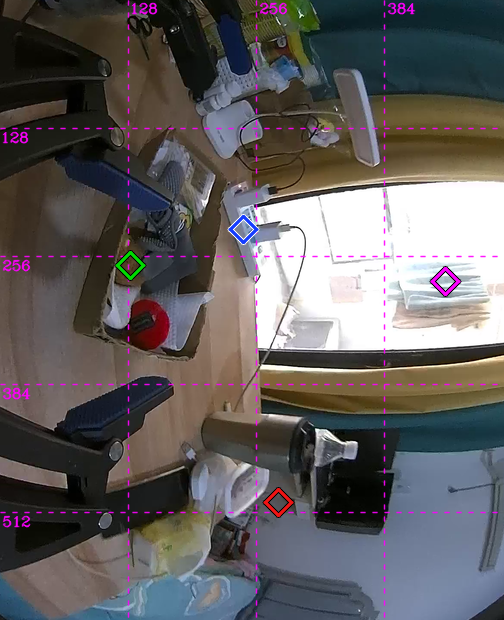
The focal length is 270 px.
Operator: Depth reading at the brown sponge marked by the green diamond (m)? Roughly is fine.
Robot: about 0.24 metres
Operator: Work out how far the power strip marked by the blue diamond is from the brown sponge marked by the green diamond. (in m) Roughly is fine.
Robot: about 0.29 metres
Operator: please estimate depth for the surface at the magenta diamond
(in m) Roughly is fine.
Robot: about 1.40 metres
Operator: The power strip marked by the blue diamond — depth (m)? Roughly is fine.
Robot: about 0.49 metres
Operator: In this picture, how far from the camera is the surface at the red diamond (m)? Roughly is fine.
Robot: about 1.47 metres
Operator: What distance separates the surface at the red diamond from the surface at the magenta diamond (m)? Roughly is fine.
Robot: about 1.84 metres
